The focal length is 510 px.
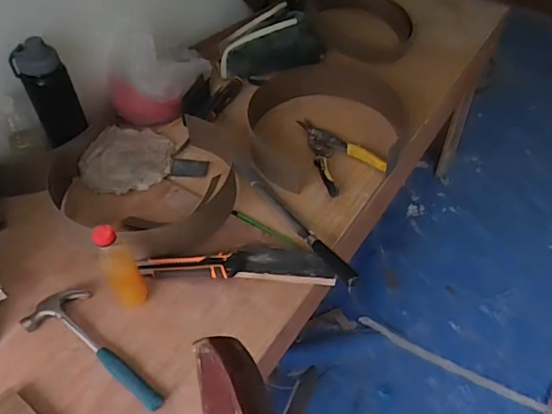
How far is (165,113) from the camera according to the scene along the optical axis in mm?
1106

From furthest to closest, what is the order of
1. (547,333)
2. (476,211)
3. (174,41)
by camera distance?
(476,211), (547,333), (174,41)

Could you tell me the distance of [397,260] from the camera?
1648 millimetres

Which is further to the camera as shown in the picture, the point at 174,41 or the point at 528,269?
the point at 528,269

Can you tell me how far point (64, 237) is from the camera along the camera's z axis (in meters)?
0.941

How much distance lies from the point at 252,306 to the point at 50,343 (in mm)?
313

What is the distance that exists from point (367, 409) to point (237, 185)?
0.719 m

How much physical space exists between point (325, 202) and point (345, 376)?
67.3cm

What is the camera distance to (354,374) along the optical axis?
1444mm

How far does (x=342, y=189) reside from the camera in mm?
1022

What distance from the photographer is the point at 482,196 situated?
188.8 cm

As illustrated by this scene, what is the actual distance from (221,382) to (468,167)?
1.773m

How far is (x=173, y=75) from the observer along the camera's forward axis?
113.1cm

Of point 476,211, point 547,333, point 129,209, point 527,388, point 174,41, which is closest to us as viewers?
point 129,209

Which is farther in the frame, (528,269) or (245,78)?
(528,269)

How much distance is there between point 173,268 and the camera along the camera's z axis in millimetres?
881

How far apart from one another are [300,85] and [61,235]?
24.53 inches

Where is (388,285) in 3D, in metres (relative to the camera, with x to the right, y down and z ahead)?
(0.357, 0.250, 1.605)

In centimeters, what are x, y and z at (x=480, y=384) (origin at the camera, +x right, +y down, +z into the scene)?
(56.3, 48.9, 137.8)

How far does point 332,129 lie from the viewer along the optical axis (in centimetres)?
115.3

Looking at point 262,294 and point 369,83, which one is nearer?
point 262,294

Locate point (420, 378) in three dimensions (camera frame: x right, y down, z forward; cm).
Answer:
(39.8, 47.3, 138.6)

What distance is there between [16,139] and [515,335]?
1.363m
